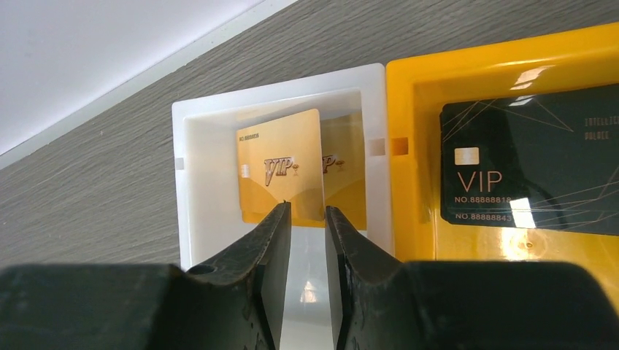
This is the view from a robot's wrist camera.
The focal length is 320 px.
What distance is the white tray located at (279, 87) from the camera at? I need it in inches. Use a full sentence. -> The white tray located at (279, 87) is at a depth of 6.0 inches.
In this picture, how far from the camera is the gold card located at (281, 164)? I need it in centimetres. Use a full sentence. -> The camera is separated from the gold card located at (281, 164) by 16.6 centimetres.
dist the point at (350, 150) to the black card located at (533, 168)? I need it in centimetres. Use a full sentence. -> Going straight from the point at (350, 150) to the black card located at (533, 168) covers 8.8 centimetres.
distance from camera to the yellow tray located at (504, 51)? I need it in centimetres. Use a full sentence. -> From the viewpoint of this photo, the yellow tray located at (504, 51) is 11.2 centimetres away.
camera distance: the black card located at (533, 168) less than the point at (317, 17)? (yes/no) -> Yes.
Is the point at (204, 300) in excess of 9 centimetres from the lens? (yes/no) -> No.
